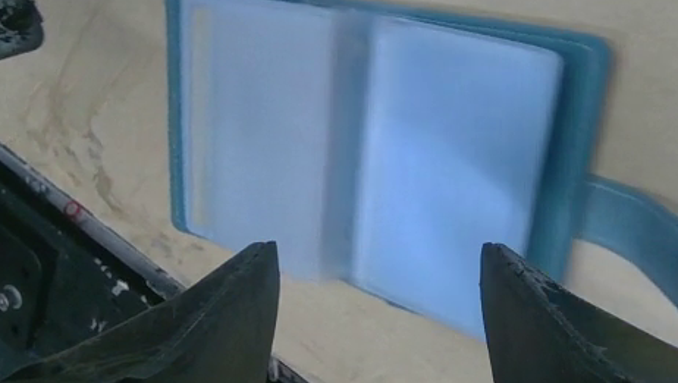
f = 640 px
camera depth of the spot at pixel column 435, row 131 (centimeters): 19.5
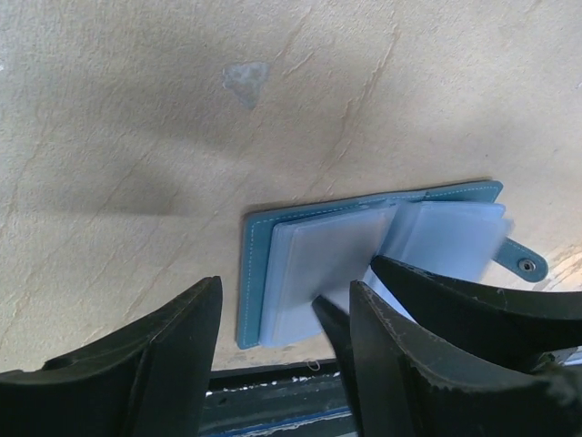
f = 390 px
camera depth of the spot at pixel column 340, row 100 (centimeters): 15.9
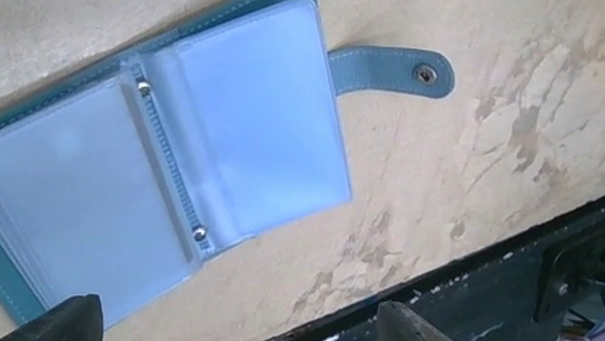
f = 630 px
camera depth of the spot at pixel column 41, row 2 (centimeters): 19.6
